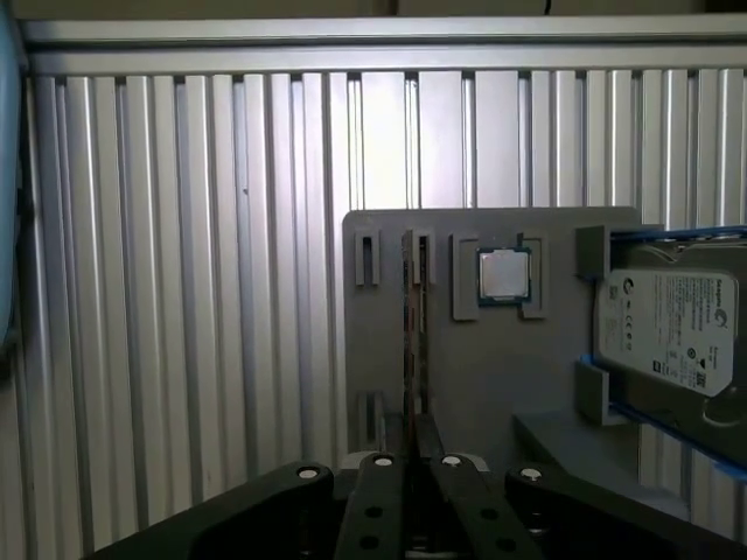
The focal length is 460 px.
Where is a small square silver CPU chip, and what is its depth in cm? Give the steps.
Pixel: (504, 267)
Endpoints: (504, 249), (504, 301)
Span in the image = 301 - 249 = 52 px
Real span ~ 3.5 cm
Distance = focal length * real span / span in the image = 460 * 3.5 / 52 = 31.0 cm
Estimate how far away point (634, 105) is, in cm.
32.4
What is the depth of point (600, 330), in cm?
30.4
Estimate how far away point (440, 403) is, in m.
0.320
